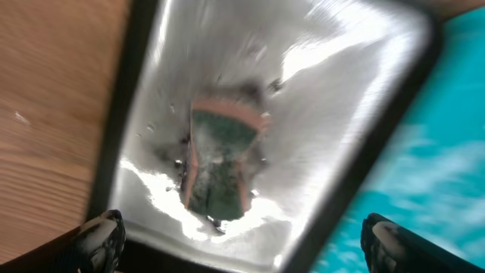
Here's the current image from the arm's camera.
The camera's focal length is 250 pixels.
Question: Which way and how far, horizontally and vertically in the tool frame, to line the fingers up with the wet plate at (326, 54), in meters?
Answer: It's 0.060 meters to the right and 0.048 meters up.

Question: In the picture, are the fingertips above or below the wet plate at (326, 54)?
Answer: The fingertips appear below the wet plate at (326, 54) in the picture.

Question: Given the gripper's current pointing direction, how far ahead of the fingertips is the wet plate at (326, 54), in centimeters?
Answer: 11.3 centimeters from the fingertips.

